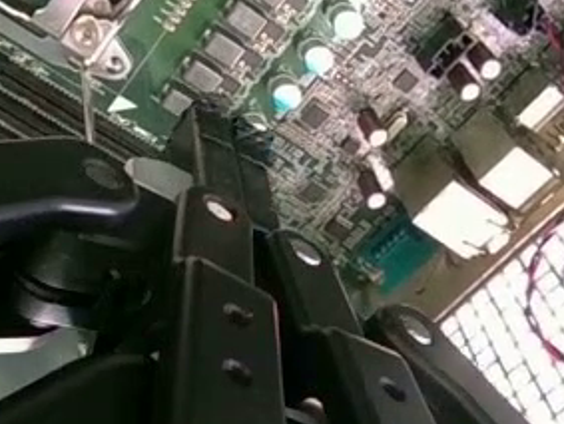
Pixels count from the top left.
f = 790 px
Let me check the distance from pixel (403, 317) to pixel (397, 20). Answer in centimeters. 12.6
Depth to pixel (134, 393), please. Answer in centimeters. 8.1
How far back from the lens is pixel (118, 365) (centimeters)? 8.4
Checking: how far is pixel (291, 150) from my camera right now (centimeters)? 24.7
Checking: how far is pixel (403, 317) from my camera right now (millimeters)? 125
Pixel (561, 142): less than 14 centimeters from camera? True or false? False
